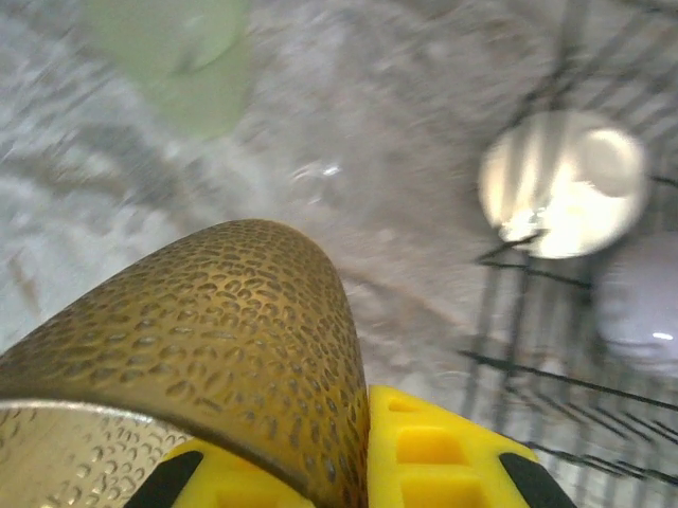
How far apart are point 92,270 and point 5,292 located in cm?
5.8

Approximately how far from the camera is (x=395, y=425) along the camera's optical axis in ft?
0.232

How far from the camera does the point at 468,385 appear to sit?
331 millimetres

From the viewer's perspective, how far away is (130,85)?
0.317 meters

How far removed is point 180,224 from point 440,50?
0.265 meters

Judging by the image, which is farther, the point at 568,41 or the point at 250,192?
the point at 568,41

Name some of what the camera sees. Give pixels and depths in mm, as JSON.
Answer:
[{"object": "olive-brown dimpled cup", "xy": [213, 339], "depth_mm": 60}, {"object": "pale green translucent tumbler", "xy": [171, 42], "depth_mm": 326}]

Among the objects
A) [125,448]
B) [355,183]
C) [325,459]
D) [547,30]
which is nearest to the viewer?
[325,459]

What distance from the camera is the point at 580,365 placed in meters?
0.348

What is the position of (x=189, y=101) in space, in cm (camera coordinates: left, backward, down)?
(9.6, -25.5, -9.5)

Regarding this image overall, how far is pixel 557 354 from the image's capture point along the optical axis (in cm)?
34.6

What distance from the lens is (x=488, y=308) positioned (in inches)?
13.43

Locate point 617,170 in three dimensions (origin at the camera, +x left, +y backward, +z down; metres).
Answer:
(-0.182, -0.274, -0.056)

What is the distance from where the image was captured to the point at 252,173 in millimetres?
324

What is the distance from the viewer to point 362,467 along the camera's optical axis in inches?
2.65

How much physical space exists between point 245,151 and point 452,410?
261 millimetres

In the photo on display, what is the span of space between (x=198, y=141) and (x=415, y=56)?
0.647ft

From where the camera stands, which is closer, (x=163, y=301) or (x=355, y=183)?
(x=163, y=301)
